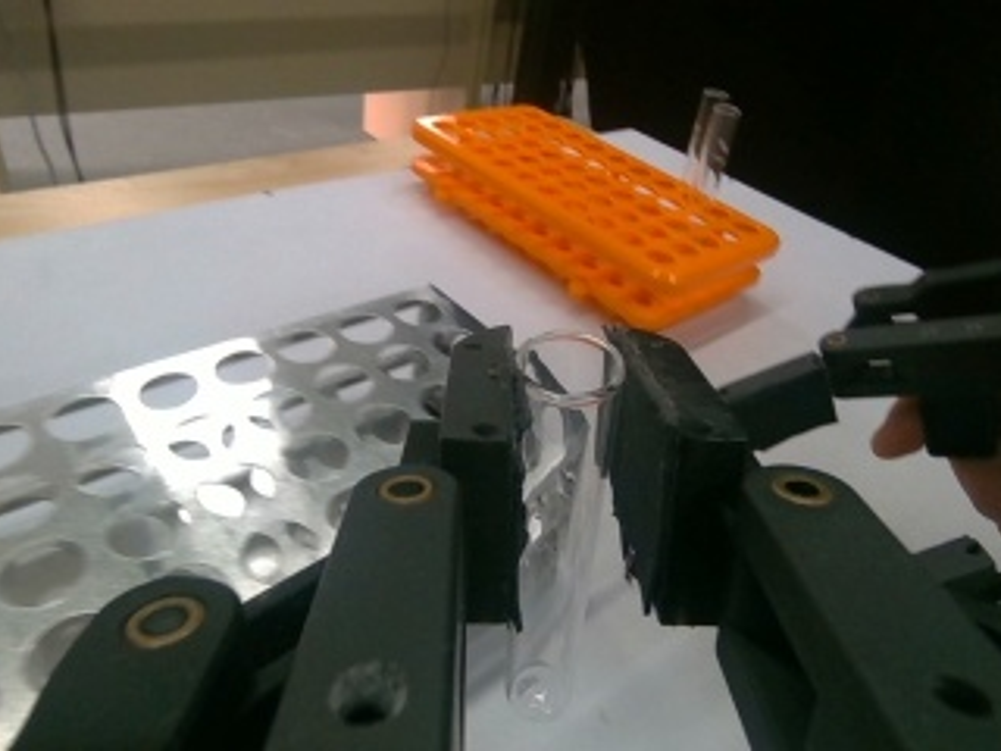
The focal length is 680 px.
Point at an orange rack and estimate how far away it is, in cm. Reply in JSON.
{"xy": [649, 248], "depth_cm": 38.3}
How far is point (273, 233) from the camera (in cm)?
42.9
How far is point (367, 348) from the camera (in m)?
0.234
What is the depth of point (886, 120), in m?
0.974
